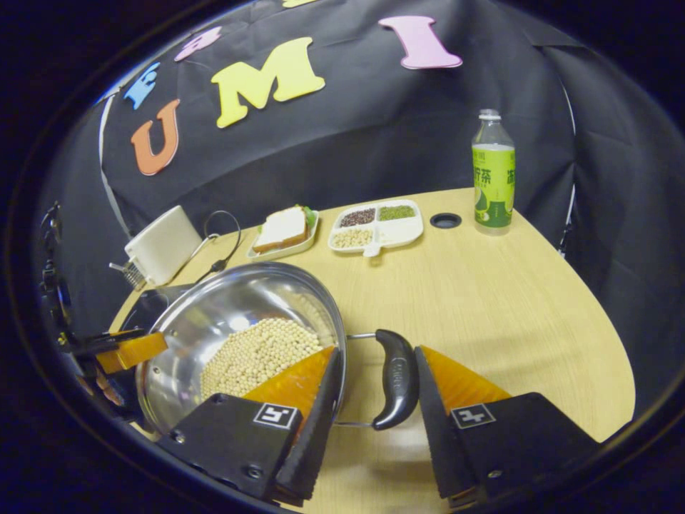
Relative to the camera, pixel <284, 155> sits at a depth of 59.4 cm.
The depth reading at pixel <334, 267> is 34.7 cm.
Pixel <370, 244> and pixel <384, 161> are 36.3 cm apart.
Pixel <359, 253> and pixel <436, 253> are 11.9 cm apart.
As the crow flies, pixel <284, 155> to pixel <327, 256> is 42.5 cm.
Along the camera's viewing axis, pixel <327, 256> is 37.7 cm out.
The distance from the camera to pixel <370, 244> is 33.8 cm.
